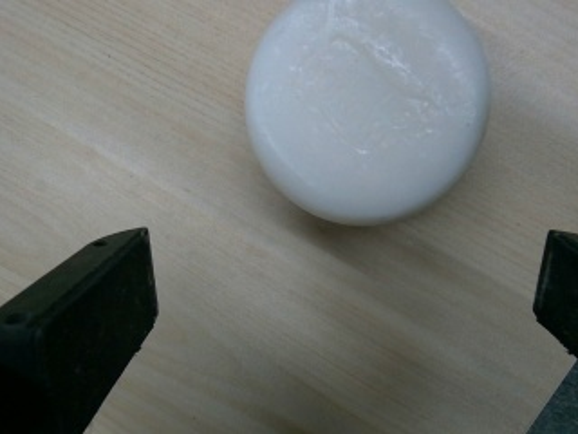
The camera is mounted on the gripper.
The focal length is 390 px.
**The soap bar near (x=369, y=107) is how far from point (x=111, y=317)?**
About 0.075 m.

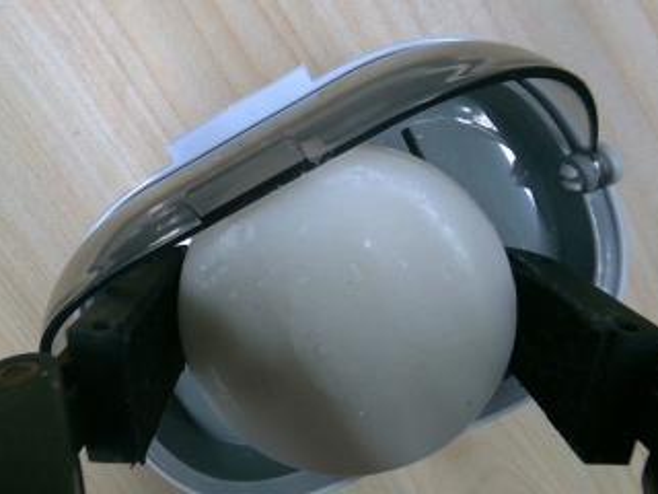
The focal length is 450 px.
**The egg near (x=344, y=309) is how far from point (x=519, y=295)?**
About 0.038 m.

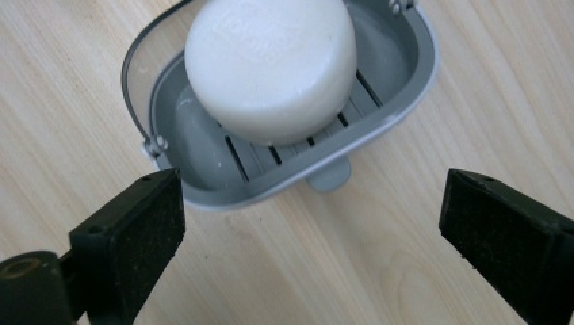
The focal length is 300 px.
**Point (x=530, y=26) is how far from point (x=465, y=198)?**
About 0.147 m.

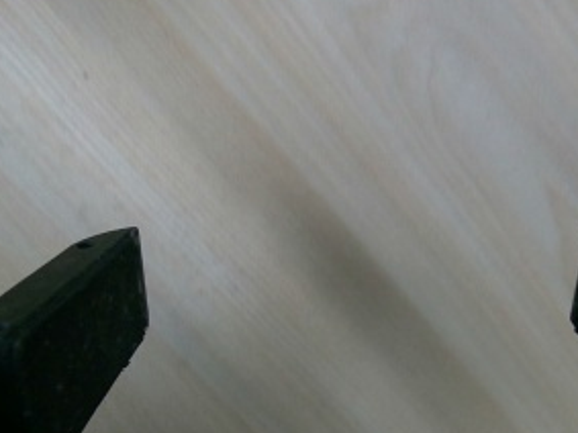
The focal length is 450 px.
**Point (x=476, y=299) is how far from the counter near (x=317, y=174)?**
About 0.080 m.

